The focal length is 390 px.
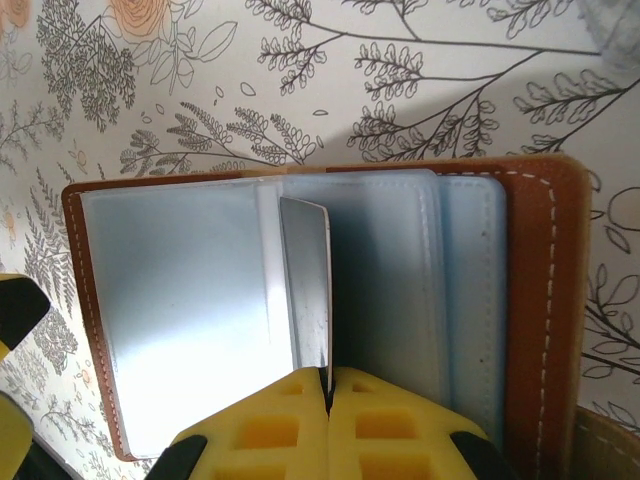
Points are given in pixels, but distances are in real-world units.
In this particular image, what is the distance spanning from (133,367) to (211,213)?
0.06 m

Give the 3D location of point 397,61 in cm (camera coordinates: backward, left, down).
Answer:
(-9.6, -1.8, -4.4)

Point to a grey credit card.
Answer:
(308, 285)

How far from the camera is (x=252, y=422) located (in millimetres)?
69

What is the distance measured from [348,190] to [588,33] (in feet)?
0.18

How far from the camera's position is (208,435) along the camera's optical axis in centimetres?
6.3

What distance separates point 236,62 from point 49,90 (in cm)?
13.7

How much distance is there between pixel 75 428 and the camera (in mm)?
280

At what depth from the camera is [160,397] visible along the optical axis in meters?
0.13

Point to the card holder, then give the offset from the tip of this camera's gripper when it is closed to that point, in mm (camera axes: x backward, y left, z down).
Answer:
[545,300], offset (29, -36, -25)

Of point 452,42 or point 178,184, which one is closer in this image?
point 452,42

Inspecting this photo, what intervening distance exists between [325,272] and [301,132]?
0.05 meters

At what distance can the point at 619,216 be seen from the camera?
0.08m

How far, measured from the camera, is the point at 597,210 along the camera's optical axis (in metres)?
0.08

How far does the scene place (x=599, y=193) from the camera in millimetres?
79

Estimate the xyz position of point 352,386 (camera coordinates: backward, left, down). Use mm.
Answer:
(-81, -6, 30)

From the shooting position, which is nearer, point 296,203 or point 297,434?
point 297,434

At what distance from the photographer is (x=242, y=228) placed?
11.1 cm
